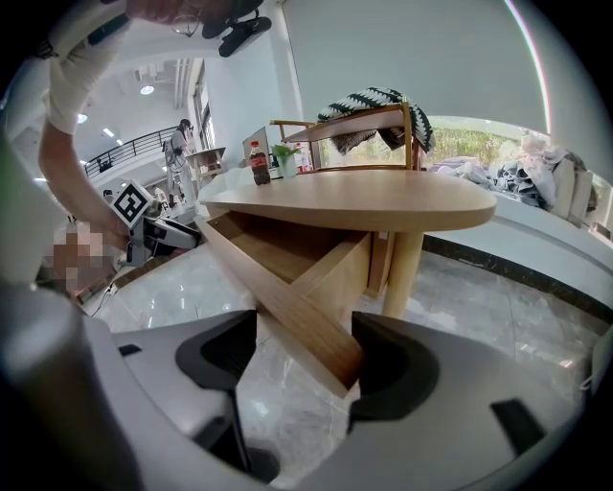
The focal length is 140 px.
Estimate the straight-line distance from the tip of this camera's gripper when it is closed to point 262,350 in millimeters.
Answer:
456

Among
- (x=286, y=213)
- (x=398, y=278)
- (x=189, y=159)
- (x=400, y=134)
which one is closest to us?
(x=286, y=213)

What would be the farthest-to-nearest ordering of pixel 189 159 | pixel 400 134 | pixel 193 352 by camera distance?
1. pixel 189 159
2. pixel 400 134
3. pixel 193 352

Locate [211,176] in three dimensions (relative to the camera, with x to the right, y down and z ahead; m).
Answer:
(-1.433, -1.041, 1.914)

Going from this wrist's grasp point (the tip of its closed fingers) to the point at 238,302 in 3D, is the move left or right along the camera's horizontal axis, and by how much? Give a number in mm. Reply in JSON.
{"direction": "left", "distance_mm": 296}

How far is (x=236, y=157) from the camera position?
201.0 centimetres

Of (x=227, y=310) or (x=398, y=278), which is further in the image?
(x=227, y=310)

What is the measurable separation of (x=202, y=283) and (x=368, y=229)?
3.238 feet

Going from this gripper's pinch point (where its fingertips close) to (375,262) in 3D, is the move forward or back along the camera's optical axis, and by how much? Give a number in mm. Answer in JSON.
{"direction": "forward", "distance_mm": 45}

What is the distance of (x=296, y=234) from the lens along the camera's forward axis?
0.249m

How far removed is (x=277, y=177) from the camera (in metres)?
0.723

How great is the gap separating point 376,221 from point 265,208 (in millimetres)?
117

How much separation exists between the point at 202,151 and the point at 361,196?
241.1 cm

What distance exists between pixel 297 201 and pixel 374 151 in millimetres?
1334

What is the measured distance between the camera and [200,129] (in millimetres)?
4075

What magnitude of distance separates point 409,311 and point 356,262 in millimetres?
535

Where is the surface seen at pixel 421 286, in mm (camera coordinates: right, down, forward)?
(526, 188, 525)

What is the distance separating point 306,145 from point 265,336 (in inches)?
56.69

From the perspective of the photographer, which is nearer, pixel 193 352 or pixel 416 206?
pixel 193 352

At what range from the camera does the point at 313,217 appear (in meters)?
0.119

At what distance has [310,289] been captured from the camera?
9.2 centimetres

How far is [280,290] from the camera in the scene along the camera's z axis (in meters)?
0.081

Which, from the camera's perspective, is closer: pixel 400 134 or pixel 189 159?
pixel 400 134

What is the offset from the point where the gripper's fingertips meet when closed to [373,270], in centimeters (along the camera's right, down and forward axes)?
(8.7, -2.2, 4.9)

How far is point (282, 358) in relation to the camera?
1.278 ft

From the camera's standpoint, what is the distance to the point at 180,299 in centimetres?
65.9

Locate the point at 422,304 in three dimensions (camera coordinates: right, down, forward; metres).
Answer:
(0.469, 0.238, 0.450)
